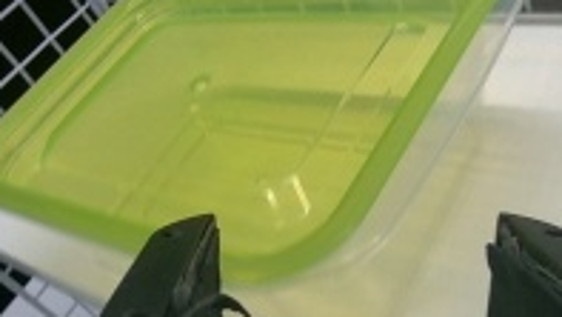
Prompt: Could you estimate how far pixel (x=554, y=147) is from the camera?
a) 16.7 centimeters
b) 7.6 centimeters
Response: a) 16.7 centimeters

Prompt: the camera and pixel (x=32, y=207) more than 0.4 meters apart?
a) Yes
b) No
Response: b) No

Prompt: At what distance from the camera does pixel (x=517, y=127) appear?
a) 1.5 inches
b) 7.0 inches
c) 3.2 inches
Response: b) 7.0 inches

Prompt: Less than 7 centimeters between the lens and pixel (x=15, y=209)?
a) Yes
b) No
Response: b) No

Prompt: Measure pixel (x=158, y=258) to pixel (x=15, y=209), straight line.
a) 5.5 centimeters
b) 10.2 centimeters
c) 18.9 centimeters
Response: b) 10.2 centimeters

